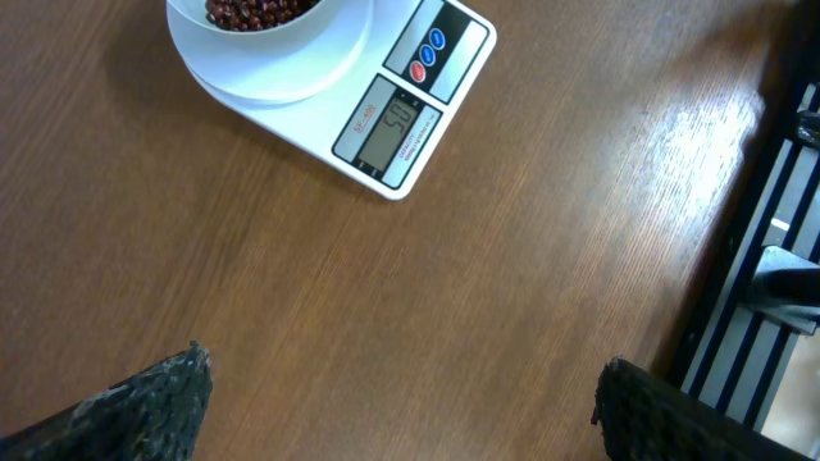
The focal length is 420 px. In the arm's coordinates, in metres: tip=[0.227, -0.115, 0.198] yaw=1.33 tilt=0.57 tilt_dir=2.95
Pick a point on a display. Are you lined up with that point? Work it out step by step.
Display: pixel (400, 115)
Spot straight below the gripper: (418, 310)
Gap right in the image ≈ -0.013 m
Gap up in the image ≈ 0.139 m
Image right, in the arm's axes = (cos(yaw), sin(yaw)) = (cos(1.33), sin(1.33)) = (0.238, 0.971)
Image up, in the arm's axes = (-sin(yaw), cos(yaw)) = (-0.971, 0.238)
Move = gap right × image right + gap up × image up = -0.013 × (0.238, 0.971) + 0.139 × (-0.971, 0.238) = (-0.138, 0.020) m
New position = tip + move = (0.227, -0.115) + (-0.138, 0.020) = (0.089, -0.095) m
Length of the move = √((-0.138)² + 0.020²) = 0.139 m
Lined up (within 0.02 m)? 0.139 ≥ 0.02, so no
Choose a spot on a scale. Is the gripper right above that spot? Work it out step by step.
Scale: pixel (356, 90)
Spot straight below the gripper: (418, 310)
Gap right in the image ≈ -0.044 m
Gap up in the image ≈ 0.156 m
Image right, in the arm's axes = (cos(yaw), sin(yaw)) = (cos(1.33), sin(1.33)) = (0.238, 0.971)
Image up, in the arm's axes = (-sin(yaw), cos(yaw)) = (-0.971, 0.238)
Move = gap right × image right + gap up × image up = -0.044 × (0.238, 0.971) + 0.156 × (-0.971, 0.238) = (-0.162, -0.006) m
New position = tip + move = (0.227, -0.115) + (-0.162, -0.006) = (0.065, -0.121) m
Length of the move = √((-0.162)² + (-0.006)²) = 0.162 m
Lined up (within 0.02 m)? 0.162 ≥ 0.02, so no
